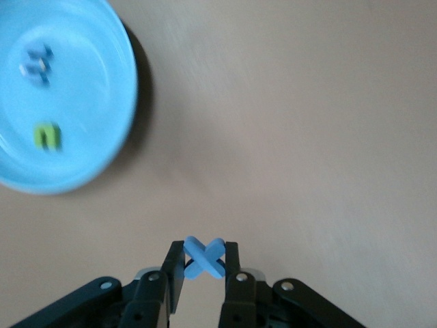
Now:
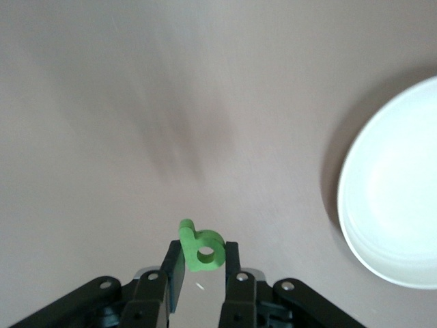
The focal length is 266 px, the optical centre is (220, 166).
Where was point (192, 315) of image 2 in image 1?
out of view
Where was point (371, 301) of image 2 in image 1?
out of view
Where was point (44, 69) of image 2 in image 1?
out of view
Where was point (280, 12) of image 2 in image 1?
hidden
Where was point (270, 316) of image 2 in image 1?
on the gripper
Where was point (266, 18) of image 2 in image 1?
hidden
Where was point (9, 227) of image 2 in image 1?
out of view
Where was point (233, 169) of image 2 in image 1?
out of view
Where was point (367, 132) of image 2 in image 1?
out of view
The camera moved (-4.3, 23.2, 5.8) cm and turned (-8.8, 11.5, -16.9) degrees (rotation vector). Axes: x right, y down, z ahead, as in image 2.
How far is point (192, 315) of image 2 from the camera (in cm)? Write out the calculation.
Match in image 1: out of view, so can't triangulate
Estimated depth ≈ 28.6 cm
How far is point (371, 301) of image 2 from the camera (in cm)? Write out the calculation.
Match in image 1: out of view, so can't triangulate
Estimated depth ≈ 28.8 cm
